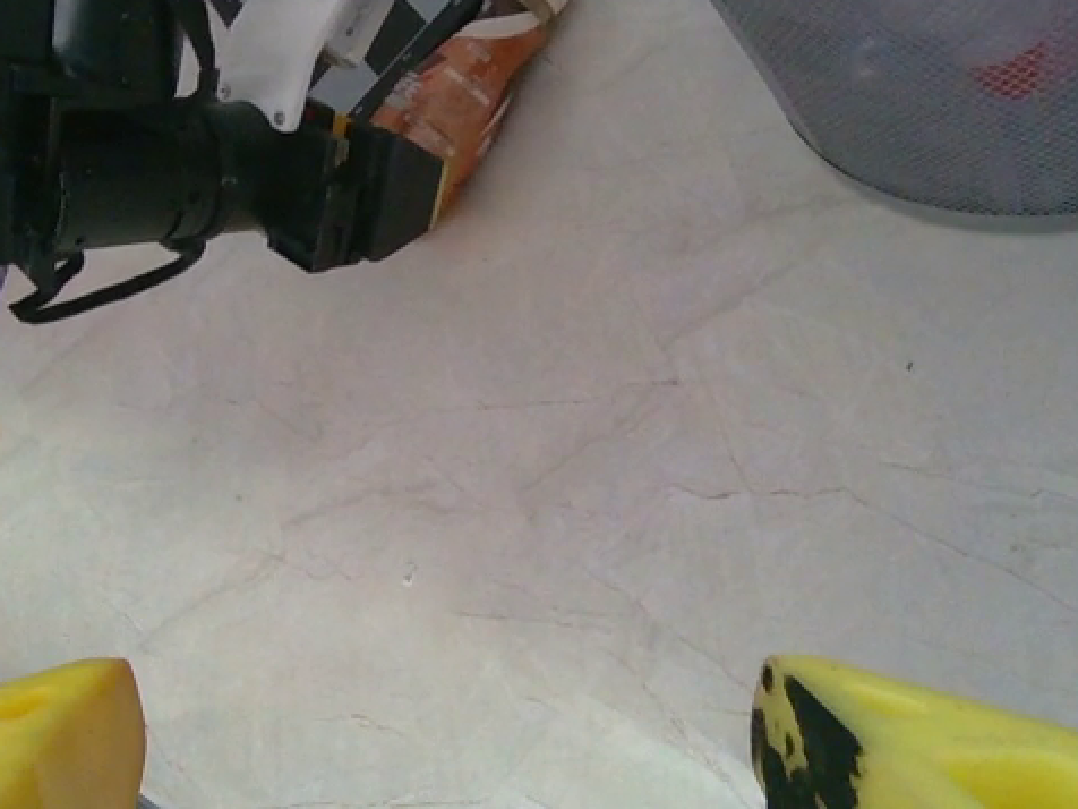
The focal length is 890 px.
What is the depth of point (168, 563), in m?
0.544
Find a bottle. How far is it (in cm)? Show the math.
Location: (449, 105)
Edge pixels: (436, 52), (511, 103)
Size in the image = √((511 − 436)² + (103 − 52)²) = 91 px
Physical size ≈ 4.6 cm
Distance from the camera = focal length × physical size ÷ size in the image = 890 × 4.6 ÷ 91 = 45.0 cm
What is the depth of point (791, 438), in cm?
35.0
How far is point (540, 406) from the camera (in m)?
0.421
